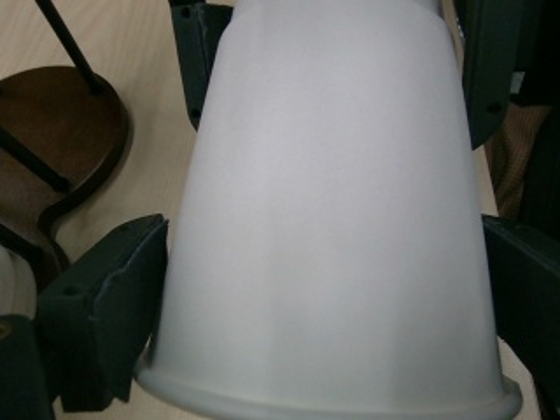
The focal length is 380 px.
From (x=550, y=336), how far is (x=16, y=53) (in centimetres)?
33.1

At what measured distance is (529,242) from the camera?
71 mm

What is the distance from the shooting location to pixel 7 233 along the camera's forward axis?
0.505 feet

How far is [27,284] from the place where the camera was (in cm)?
15.9

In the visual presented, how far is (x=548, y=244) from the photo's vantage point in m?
0.07

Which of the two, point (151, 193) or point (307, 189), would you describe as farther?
point (151, 193)

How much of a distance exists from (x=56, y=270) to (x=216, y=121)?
13.3 cm

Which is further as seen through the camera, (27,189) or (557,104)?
(557,104)

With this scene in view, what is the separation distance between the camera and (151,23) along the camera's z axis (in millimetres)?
266

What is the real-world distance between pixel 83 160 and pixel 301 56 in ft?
0.54

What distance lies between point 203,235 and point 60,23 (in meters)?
0.17

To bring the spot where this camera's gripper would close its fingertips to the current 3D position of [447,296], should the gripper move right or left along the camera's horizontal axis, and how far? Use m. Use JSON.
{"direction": "right", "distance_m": 0.017}

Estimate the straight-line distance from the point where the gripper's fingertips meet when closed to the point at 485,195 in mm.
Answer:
106

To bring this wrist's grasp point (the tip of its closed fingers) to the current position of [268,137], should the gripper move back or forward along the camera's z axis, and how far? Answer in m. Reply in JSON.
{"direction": "back", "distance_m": 0.045}

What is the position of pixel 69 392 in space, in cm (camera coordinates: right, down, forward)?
(-3.6, 3.1, 6.4)

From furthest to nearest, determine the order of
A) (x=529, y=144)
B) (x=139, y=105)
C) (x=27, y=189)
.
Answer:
1. (x=529, y=144)
2. (x=139, y=105)
3. (x=27, y=189)

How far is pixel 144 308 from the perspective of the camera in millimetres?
77

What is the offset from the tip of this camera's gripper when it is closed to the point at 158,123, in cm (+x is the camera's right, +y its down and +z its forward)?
(-8.0, -5.8, 10.7)

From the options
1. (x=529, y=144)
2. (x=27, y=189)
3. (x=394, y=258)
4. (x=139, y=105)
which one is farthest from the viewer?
(x=529, y=144)

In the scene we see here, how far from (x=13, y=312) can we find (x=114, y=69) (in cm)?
16.3

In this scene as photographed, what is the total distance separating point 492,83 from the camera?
0.09 metres

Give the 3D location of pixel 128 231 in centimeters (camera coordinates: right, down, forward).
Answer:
(-3.3, 0.5, 8.3)

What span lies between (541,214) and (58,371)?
10.75 inches

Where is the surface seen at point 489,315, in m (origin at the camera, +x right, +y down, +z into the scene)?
(0.036, 0.018, 0.065)

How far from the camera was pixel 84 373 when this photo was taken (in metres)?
0.06

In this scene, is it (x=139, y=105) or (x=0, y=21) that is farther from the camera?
(x=0, y=21)

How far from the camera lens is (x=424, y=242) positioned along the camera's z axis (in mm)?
62
